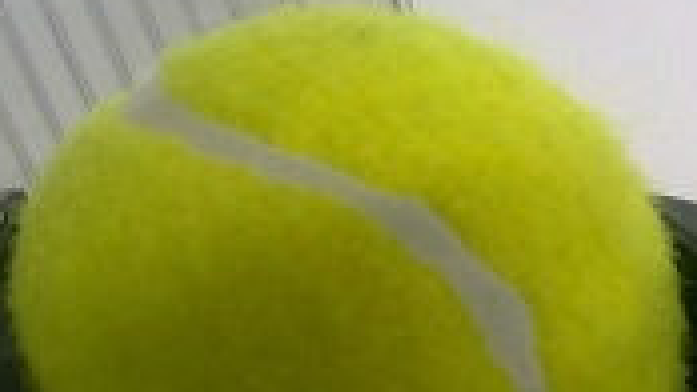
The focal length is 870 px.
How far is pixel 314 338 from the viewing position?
0.073 metres

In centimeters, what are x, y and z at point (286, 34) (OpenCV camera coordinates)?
(-0.6, -1.5, 8.5)

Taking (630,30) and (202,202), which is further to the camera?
(630,30)

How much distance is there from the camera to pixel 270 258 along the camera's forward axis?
7.4 cm

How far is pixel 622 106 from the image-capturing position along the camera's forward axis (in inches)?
9.39

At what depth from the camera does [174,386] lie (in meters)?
0.075

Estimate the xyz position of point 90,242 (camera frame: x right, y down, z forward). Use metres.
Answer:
(-0.024, 0.004, 0.080)

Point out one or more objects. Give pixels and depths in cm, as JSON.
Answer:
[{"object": "held tennis ball", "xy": [338, 354], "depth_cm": 7.3}]

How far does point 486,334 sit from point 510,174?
0.046ft

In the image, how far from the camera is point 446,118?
7.8 centimetres

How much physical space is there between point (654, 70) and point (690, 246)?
0.153m

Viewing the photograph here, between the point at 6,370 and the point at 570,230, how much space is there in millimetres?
55

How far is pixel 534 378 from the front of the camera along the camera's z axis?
74 mm

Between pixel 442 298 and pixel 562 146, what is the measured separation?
0.019 meters

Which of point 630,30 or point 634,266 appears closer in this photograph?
point 634,266

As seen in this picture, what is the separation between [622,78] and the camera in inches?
9.34

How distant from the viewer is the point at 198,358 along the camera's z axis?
0.075 meters
